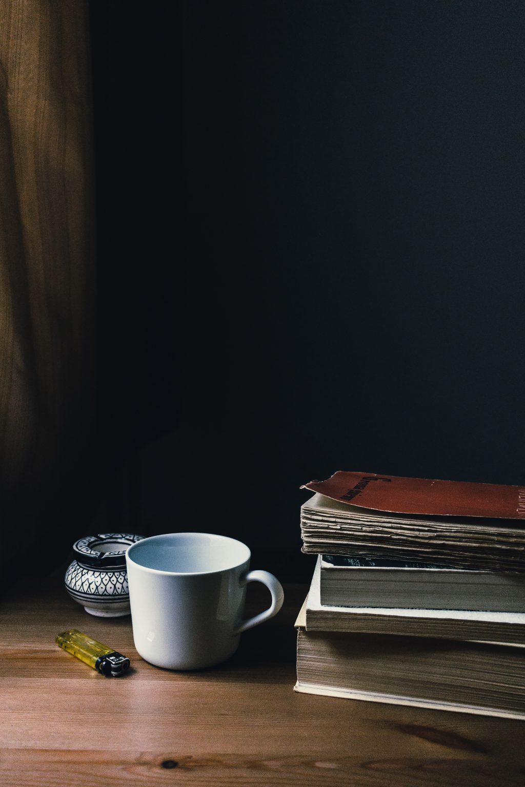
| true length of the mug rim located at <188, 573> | 8.7 cm |
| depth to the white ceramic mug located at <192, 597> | 63.3 cm |
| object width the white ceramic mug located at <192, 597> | 9.8 cm |
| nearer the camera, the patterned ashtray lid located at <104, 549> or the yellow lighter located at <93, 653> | The yellow lighter |
